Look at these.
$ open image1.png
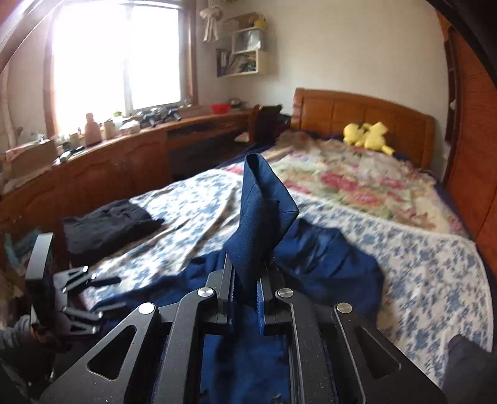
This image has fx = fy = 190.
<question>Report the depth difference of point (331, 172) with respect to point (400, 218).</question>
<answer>44.0 centimetres</answer>
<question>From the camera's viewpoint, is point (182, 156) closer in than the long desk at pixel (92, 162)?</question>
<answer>no</answer>
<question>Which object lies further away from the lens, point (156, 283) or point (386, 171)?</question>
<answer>point (386, 171)</answer>
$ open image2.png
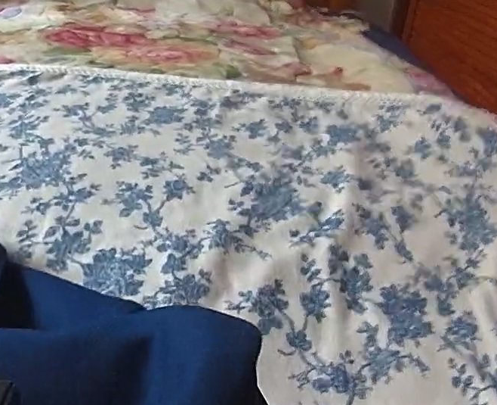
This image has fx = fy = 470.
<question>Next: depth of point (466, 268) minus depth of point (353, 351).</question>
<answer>10.6 centimetres</answer>
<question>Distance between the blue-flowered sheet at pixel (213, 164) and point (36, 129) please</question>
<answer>21.3 centimetres</answer>
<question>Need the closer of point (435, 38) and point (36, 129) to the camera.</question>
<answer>point (36, 129)</answer>
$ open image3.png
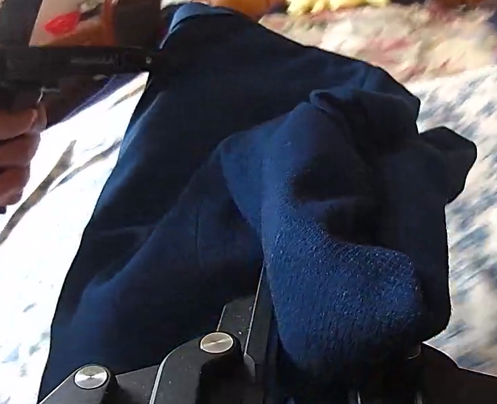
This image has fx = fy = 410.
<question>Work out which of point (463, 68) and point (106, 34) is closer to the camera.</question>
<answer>point (463, 68)</answer>
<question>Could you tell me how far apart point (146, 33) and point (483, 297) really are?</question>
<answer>173.3 centimetres</answer>
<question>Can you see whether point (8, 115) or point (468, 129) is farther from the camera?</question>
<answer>point (468, 129)</answer>
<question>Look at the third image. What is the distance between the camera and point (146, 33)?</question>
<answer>168.2 centimetres</answer>
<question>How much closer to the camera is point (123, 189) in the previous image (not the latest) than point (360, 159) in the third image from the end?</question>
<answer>77.9 centimetres</answer>
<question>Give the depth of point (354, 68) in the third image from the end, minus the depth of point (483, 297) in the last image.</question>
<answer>92.3 centimetres</answer>
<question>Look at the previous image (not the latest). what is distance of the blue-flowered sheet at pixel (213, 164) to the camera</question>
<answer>48.6 centimetres</answer>
